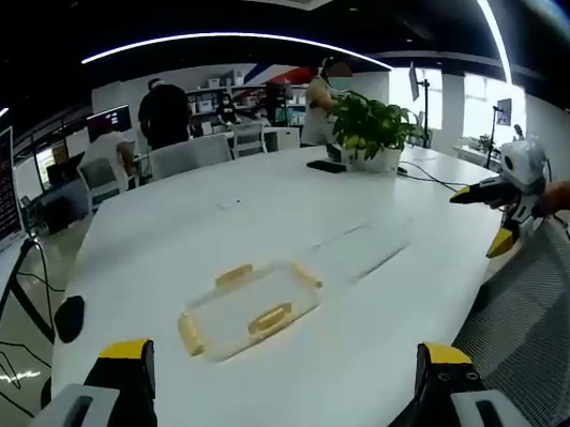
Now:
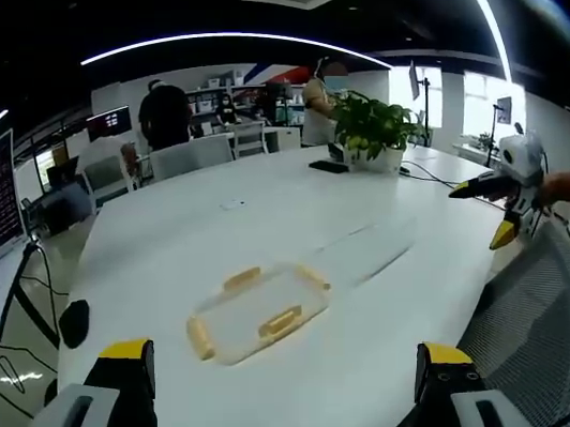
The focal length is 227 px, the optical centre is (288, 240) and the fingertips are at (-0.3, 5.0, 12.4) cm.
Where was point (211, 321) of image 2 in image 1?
[202, 317]
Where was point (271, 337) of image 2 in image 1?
[260, 334]
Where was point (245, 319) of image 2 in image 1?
[236, 315]
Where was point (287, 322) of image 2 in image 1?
[277, 319]
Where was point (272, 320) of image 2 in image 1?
[261, 317]
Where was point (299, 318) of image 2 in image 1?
[289, 315]
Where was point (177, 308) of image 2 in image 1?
[170, 305]
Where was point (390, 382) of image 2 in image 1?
[389, 382]
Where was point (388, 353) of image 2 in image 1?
[382, 352]
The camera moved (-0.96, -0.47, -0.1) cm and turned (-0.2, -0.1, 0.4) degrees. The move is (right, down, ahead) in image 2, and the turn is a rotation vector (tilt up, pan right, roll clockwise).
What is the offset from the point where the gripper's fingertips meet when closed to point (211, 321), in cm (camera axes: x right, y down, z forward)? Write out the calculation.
In image 1: (202, 317)
Lens distortion: small
Without the rotation = (202, 317) rotated by (0.2, 0.1, -0.4) degrees = (203, 317)
Parallax in x = 203 - 211 = -8 px, too small to triangulate
Depth ≈ 28.0 cm
Right of the camera ≈ -10.3 cm
Down from the camera ≈ 10.9 cm
Offset = (right, down, depth) - fingertips = (-10.3, 10.9, 28.0) - (-0.3, 5.0, 12.4) = (-10.0, 5.9, 15.6) cm
Between the fingers? no
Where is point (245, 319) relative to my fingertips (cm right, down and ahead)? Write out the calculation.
In image 1: (236, 315)
Lens distortion: small
Without the rotation = (236, 315) rotated by (0.2, 0.1, -0.4) degrees = (237, 314)
Parallax in x = 237 - 245 = -8 px, too small to triangulate
Depth ≈ 28.3 cm
Right of the camera ≈ -5.5 cm
Down from the camera ≈ 10.4 cm
Offset = (right, down, depth) - fingertips = (-5.5, 10.4, 28.3) - (-0.3, 5.0, 12.4) = (-5.2, 5.4, 15.9) cm
Between the fingers? no
